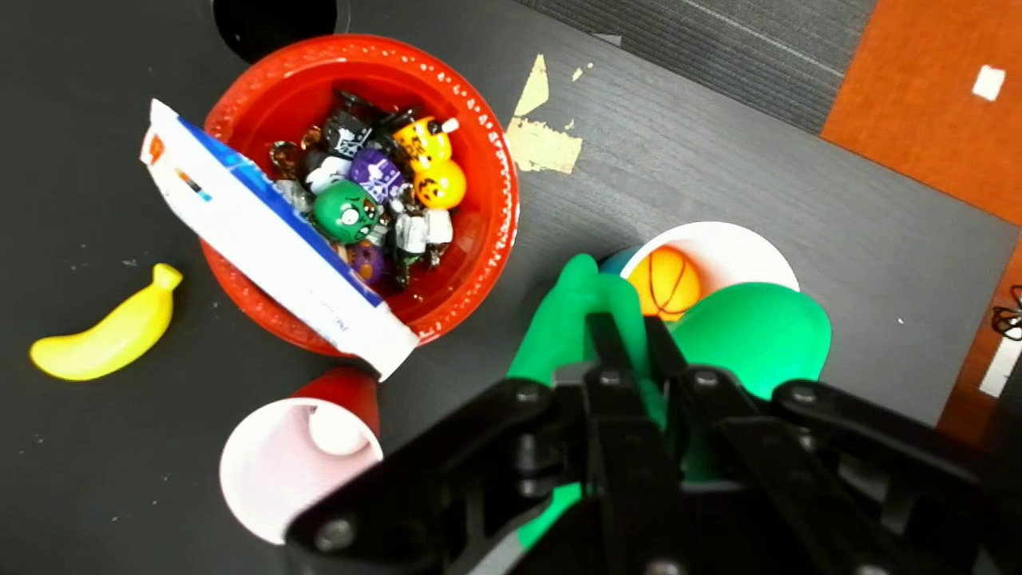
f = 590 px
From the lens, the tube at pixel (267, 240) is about 29.6cm away.
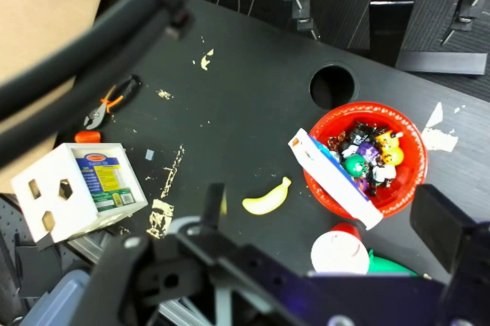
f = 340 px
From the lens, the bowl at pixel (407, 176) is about 50.5cm away.
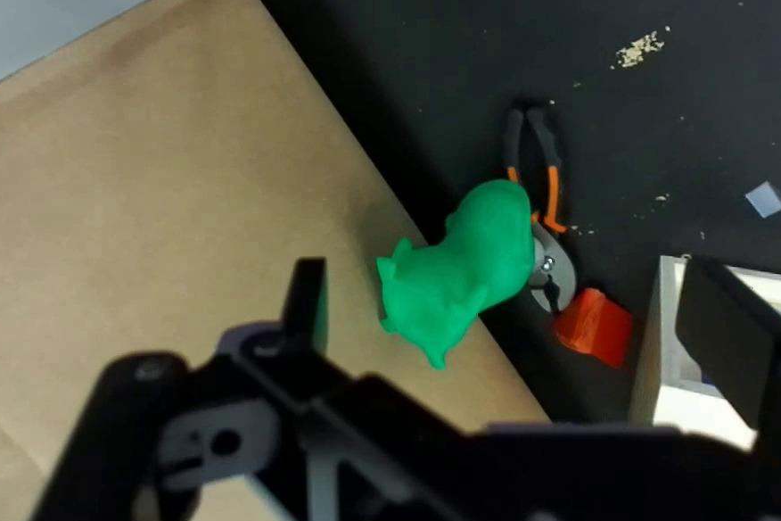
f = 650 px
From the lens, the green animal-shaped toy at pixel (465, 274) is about 42.6cm away.
